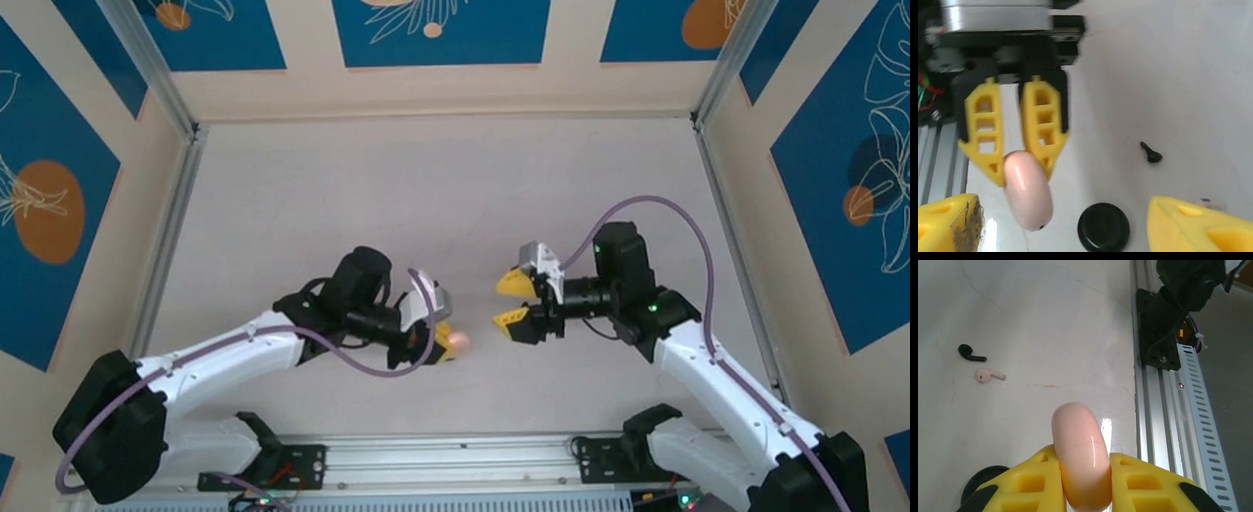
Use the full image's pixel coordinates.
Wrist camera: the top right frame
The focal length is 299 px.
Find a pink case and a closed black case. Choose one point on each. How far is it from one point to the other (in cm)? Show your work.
Pink case: pixel (1027, 189), depth ≈ 16.2 cm
Closed black case: pixel (1103, 228), depth ≈ 27.3 cm
Gap in the image plane ≈ 9.1 cm
Depth gap = 27.3 − 16.2 = 11.1 cm
Total distance = √(gap in the image plane² + depth gap²) = √(9.1² + 11.1²) = 14.4 cm
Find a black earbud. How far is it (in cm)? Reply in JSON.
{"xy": [1150, 153], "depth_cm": 32.8}
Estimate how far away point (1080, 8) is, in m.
0.606
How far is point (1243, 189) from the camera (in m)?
0.293
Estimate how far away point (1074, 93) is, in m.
0.433
